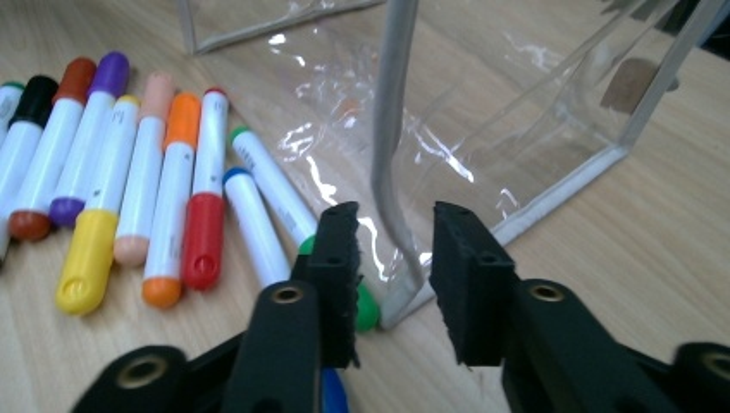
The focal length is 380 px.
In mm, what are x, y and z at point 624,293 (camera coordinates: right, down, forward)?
(129, 43, 185)

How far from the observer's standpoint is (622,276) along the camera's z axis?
19.0 centimetres

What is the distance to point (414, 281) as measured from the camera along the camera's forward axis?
6.79 inches

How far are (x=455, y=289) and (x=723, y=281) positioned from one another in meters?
0.202

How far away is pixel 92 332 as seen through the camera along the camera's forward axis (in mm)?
155

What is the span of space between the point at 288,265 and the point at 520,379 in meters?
0.121

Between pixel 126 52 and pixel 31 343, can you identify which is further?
pixel 126 52

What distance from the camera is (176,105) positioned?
22.1cm

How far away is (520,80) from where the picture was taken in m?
0.290

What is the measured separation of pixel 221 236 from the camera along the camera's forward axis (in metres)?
0.174

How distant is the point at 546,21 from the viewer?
35.3 centimetres

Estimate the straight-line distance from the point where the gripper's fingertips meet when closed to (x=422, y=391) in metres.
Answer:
0.080

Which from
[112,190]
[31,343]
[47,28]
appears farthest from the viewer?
[47,28]

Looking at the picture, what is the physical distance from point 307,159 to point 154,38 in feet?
0.580

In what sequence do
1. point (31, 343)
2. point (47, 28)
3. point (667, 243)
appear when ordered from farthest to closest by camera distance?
point (47, 28) → point (667, 243) → point (31, 343)

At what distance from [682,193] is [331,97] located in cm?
23.1

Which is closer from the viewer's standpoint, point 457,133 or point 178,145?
point 178,145

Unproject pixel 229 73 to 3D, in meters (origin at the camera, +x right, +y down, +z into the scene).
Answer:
(-0.096, -0.096, 0.267)

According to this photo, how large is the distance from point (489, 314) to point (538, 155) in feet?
0.633

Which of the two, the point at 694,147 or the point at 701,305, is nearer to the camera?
the point at 701,305

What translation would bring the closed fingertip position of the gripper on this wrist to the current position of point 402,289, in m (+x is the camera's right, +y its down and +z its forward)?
(0.009, 0.032, 0.061)

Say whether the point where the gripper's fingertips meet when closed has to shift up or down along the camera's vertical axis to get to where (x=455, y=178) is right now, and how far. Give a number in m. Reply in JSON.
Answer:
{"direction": "up", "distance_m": 0.023}

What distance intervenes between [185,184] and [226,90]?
0.097 metres

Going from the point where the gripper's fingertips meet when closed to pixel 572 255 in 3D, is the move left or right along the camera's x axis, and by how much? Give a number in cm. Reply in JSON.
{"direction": "right", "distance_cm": 10.0}

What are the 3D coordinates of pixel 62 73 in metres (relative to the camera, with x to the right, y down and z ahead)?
(-0.206, -0.091, 0.254)

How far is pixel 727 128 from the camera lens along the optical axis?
27.3 cm

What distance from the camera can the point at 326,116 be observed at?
9.70 inches
